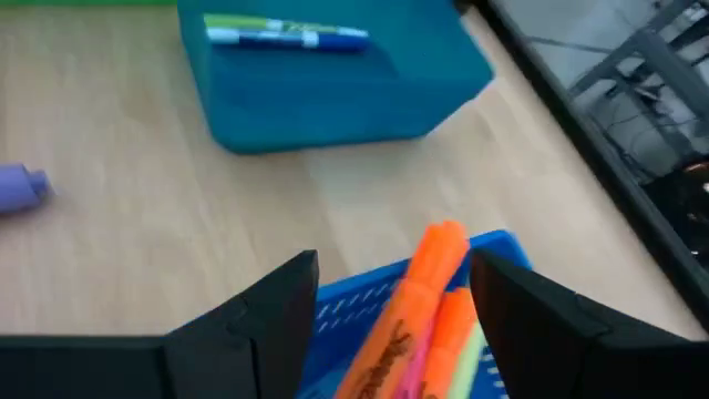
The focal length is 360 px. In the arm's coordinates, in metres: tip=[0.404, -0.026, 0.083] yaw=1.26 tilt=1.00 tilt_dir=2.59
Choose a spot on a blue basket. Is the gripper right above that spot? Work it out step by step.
Blue basket: pixel (352, 298)
Spot straight below the gripper: (352, 296)
Offset right in the image ≈ 0.002 m
Offset up in the image ≈ 0.002 m
Image right, in the arm's axes = (cos(yaw), sin(yaw)) = (cos(1.26), sin(1.26)) = (0.306, 0.952)
Image up, in the arm's axes = (-sin(yaw), cos(yaw)) = (-0.952, 0.306)
Move = offset right · image right + offset up · image up = 0.002 · (0.306, 0.952) + 0.002 · (-0.952, 0.306) = (-0.001, 0.003) m
Goal = tip + move = (0.404, -0.026) + (-0.001, 0.003) = (0.403, -0.023) m
Distance to move = √((-0.001)² + 0.003²) = 0.003 m
Lined up (within 0.02 m)? 0.003 < 0.02, so yes
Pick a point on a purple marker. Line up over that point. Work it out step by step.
Purple marker: pixel (23, 184)
Spot straight below the gripper: (352, 296)
Offset right in the image ≈ -0.130 m
Offset up in the image ≈ 0.040 m
Image right, in the arm's axes = (cos(yaw), sin(yaw)) = (cos(1.26), sin(1.26)) = (0.306, 0.952)
Image up, in the arm's axes = (-sin(yaw), cos(yaw)) = (-0.952, 0.306)
Move = offset right · image right + offset up · image up = -0.130 · (0.306, 0.952) + 0.040 · (-0.952, 0.306) = (-0.078, -0.112) m
Goal = tip + move = (0.404, -0.026) + (-0.078, -0.112) = (0.326, -0.138) m
Distance to move = √((-0.078)² + (-0.112)²) = 0.136 m
Lined up before the move (within 0.02 m)? 0.136 ≥ 0.02, so no
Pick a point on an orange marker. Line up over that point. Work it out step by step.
Orange marker: pixel (378, 369)
Spot straight below the gripper: (352, 296)
Offset right in the image ≈ 0.012 m
Offset up in the image ≈ -0.024 m
Image right, in the arm's axes = (cos(yaw), sin(yaw)) = (cos(1.26), sin(1.26)) = (0.306, 0.952)
Image up, in the arm's axes = (-sin(yaw), cos(yaw)) = (-0.952, 0.306)
Move = offset right · image right + offset up · image up = 0.012 · (0.306, 0.952) + (-0.024) · (-0.952, 0.306) = (0.027, 0.004) m
Goal = tip + move = (0.404, -0.026) + (0.027, 0.004) = (0.431, -0.022) m
Distance to move = √(0.027² + 0.004²) = 0.027 m
Lined up before the move (within 0.02 m)? 0.027 ≥ 0.02, so no
